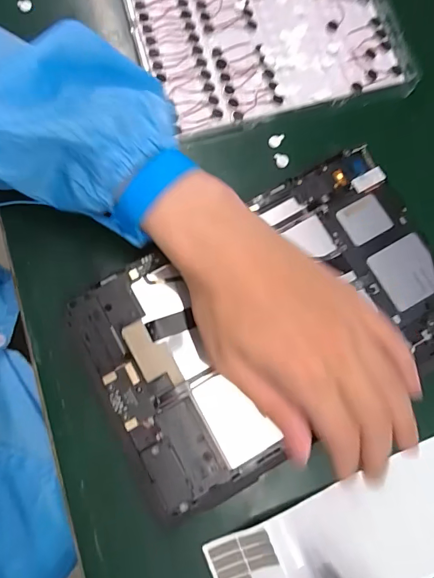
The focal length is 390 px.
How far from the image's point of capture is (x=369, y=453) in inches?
8.72

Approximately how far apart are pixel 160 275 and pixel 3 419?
0.222 metres

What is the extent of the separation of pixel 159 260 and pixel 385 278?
153 millimetres

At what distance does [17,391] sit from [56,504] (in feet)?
0.393

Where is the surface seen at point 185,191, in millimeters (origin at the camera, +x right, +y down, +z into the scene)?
(-18, -54, 205)

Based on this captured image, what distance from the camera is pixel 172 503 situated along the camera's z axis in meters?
0.244

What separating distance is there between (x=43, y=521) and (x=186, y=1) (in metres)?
0.491

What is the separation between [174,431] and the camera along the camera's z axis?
0.251m

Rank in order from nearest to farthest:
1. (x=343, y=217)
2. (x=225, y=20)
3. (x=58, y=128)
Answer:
(x=58, y=128)
(x=343, y=217)
(x=225, y=20)

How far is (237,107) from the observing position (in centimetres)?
30.2

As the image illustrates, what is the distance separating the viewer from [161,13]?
1.001ft

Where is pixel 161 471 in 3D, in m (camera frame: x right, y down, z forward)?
(-0.035, 0.107, 0.245)

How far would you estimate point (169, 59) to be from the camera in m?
0.303

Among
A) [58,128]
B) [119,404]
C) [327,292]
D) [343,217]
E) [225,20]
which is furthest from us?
[225,20]

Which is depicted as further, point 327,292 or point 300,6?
point 300,6

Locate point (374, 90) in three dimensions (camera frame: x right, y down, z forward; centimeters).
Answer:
(12.7, -16.4, 31.8)

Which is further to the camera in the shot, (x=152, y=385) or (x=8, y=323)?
(x=8, y=323)

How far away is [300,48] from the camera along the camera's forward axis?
0.316 m

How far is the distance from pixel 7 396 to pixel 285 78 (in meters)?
0.372

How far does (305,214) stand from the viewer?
0.279 meters

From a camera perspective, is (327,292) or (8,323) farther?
(8,323)

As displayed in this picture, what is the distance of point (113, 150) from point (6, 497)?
333 mm

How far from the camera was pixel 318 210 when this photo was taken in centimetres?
27.7
